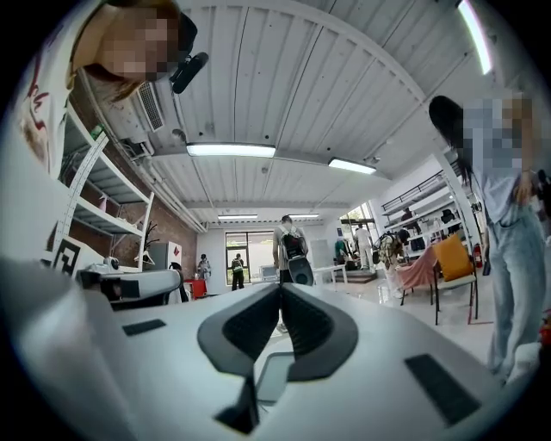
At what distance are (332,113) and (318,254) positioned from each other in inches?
201.45

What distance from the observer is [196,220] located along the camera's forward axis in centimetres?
381.0

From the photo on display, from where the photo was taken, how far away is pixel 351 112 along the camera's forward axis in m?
1.513

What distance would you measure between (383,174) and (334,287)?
361.6 cm

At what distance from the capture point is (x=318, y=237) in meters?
5.785

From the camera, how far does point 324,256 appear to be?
5.525m

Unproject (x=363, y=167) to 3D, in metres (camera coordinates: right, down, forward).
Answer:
(1.679, -1.044, 2.249)

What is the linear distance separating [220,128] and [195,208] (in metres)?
2.613

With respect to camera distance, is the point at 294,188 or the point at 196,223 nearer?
the point at 294,188

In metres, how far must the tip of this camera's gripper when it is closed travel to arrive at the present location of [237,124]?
2.194

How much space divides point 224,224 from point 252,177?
10.326ft

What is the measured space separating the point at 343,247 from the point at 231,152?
20.026 ft

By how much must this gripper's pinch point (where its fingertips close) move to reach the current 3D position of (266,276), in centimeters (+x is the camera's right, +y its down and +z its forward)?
(-24.0, 99.9, 215.6)

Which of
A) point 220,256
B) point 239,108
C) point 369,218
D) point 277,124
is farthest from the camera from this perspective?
point 369,218

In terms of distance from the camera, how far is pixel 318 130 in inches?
73.23

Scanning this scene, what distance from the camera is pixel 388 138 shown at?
191.3 centimetres

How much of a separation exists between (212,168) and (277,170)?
1.377m

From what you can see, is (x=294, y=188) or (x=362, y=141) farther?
(x=294, y=188)

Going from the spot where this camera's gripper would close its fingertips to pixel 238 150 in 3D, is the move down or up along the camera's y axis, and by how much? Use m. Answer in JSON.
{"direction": "up", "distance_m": 1.013}

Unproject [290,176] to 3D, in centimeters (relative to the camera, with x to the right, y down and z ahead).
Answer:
(25.1, -103.0, 299.3)

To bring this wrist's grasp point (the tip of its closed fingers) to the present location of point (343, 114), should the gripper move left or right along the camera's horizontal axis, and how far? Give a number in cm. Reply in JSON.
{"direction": "right", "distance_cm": 98.0}

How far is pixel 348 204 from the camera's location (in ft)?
15.930

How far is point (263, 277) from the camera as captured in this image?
7.218 ft

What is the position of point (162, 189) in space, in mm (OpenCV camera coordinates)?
(-2437, -614, 2120)

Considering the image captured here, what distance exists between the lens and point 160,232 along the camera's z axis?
2457 mm

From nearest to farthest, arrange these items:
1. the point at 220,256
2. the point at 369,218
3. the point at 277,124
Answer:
the point at 277,124, the point at 220,256, the point at 369,218

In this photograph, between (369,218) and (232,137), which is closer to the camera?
(232,137)
